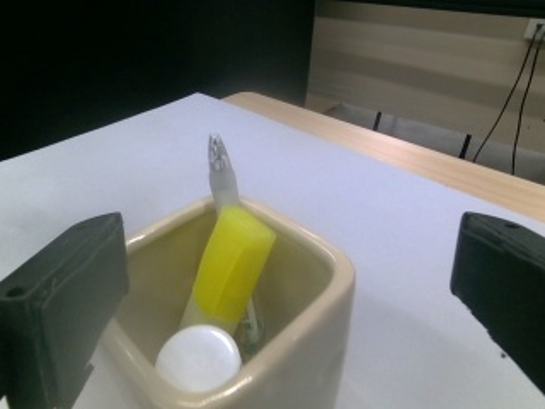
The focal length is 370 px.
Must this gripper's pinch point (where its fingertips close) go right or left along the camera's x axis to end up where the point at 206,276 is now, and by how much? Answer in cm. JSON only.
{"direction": "left", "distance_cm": 3.0}

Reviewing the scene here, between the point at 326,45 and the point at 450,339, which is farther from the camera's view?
the point at 326,45

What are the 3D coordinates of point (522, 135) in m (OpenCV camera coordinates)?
(0.830, -0.230, 1.262)

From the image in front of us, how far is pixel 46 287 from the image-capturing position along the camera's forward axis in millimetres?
60

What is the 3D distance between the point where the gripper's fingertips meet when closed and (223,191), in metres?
0.048

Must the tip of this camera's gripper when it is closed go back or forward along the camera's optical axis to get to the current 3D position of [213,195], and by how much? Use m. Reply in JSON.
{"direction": "forward", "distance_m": 0.042}

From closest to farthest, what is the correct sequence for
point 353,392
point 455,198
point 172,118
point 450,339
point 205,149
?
point 353,392
point 450,339
point 455,198
point 205,149
point 172,118

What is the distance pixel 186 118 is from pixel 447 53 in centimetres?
113.6

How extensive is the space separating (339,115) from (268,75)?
1.058m

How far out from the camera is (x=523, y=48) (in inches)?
45.27

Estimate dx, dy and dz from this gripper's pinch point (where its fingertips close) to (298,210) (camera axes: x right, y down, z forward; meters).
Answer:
(0.019, -0.001, 0.222)

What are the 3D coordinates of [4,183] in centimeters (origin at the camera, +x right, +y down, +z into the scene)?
(-29.2, -2.3, 38.8)

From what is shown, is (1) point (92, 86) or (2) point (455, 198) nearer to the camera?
(2) point (455, 198)

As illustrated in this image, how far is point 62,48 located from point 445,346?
2.616 feet

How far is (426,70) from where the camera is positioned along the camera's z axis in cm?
136.7

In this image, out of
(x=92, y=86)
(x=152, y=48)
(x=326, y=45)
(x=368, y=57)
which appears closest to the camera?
(x=92, y=86)

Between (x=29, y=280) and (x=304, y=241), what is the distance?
0.100m

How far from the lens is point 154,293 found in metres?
0.163

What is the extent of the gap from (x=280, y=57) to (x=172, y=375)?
3.917 ft

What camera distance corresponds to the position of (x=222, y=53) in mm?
989

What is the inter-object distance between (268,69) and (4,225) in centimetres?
96.8

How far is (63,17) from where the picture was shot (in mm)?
684

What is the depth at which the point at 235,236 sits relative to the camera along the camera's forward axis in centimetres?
13.9

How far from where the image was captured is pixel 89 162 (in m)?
0.418

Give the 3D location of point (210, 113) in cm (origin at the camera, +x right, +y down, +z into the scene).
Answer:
(-8.9, -13.0, 52.2)

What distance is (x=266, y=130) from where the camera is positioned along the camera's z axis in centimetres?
47.3

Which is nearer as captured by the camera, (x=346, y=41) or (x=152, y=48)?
(x=152, y=48)
